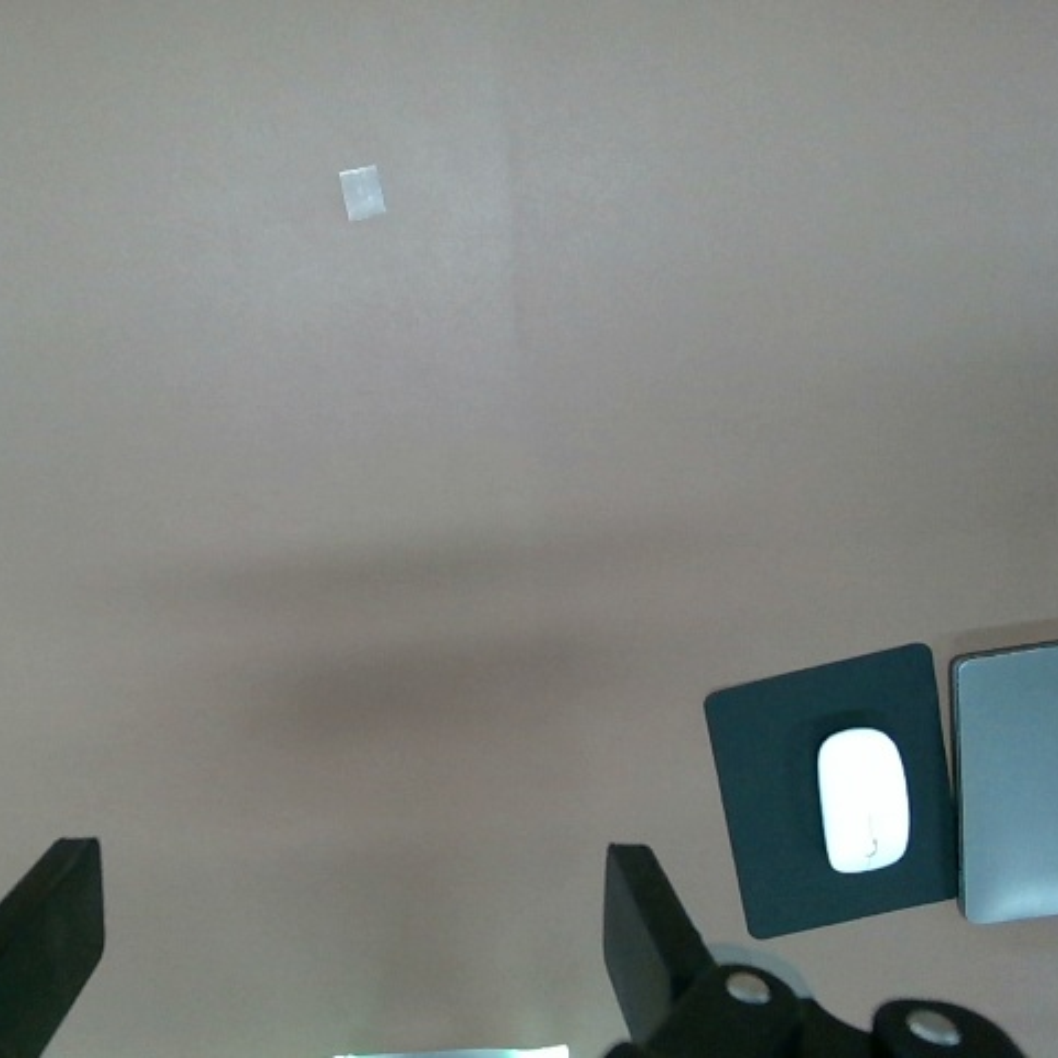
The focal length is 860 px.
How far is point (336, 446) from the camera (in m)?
0.57
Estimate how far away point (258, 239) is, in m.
0.55
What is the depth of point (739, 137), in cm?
52.6
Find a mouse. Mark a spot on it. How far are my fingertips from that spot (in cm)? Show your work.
Where the fingertips would meet: at (356, 861), depth: about 16.4 cm
Mouse: at (860, 761), depth: about 59.7 cm
Ahead = object depth - fingertip depth = 59.7 - 16.4 = 43.3 cm
Right of the fingertips: about 32.7 cm
Down from the fingertips: about 9.5 cm
Total distance = sqrt(ahead^2 + right^2 + down^2) = sqrt(43.3^2 + 32.7^2 + 9.5^2) = 55.1 cm
